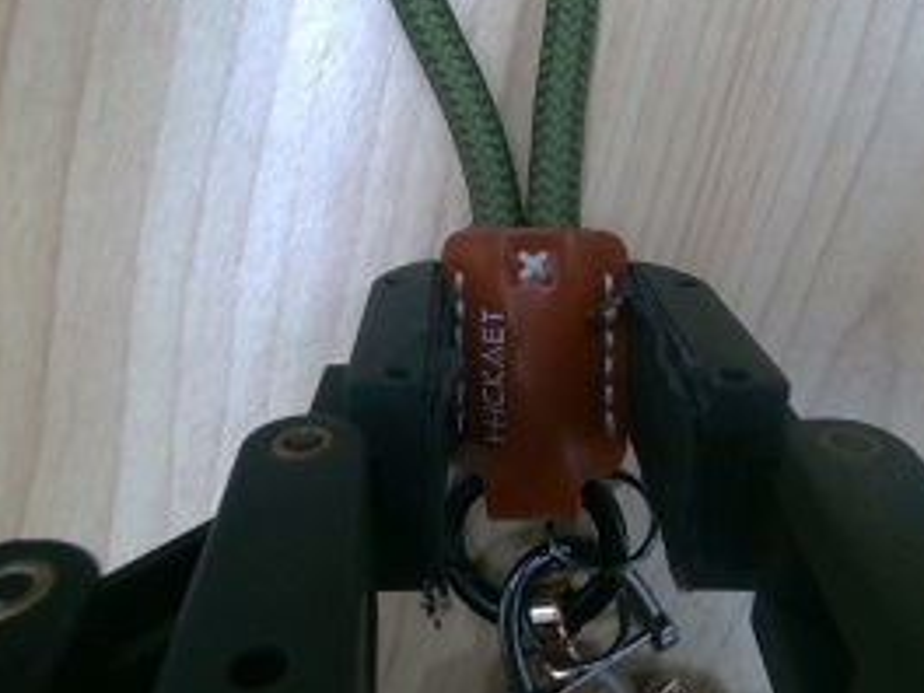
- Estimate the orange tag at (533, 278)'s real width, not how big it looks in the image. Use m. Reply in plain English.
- The orange tag at (533, 278) is approximately 0.020 m in width.
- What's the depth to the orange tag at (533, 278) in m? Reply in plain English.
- The orange tag at (533, 278) is at a depth of 0.090 m.
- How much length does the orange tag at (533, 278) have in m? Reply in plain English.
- In the real world, the longest dimension of the orange tag at (533, 278) is about 0.035 m.
